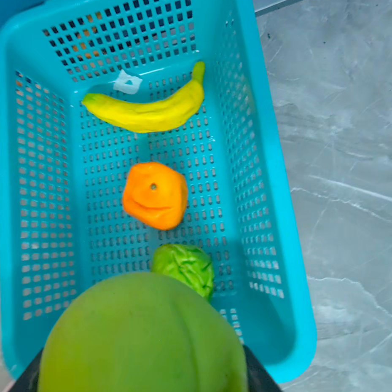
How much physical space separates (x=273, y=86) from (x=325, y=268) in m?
0.202

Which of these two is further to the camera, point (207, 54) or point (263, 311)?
point (207, 54)

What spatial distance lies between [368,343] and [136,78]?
377mm

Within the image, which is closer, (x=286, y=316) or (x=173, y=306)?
(x=173, y=306)

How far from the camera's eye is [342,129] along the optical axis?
34.9cm

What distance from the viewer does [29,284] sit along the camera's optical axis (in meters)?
0.257

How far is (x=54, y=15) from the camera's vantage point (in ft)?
0.925

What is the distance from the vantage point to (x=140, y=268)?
1.099 feet

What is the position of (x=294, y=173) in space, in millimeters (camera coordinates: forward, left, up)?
(344, -106, 24)

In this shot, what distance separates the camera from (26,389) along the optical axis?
6.3 centimetres

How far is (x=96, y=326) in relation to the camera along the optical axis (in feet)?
0.232

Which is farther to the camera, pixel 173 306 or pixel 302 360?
pixel 302 360

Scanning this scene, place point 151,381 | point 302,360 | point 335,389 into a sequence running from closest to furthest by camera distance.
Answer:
point 151,381
point 302,360
point 335,389

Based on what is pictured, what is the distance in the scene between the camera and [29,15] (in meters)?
0.278

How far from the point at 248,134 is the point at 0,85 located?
257 millimetres

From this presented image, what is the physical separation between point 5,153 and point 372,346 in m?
0.409

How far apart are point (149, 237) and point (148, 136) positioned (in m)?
0.121

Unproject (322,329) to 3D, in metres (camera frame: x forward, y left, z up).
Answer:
(0.320, -0.125, -0.129)

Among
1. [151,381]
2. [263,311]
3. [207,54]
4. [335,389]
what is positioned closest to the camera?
[151,381]

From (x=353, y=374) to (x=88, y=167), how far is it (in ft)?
1.185

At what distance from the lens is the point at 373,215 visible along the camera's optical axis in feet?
1.097

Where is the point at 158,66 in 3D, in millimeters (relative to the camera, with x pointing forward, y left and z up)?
(363, 51, 156)

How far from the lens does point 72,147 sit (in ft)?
1.172
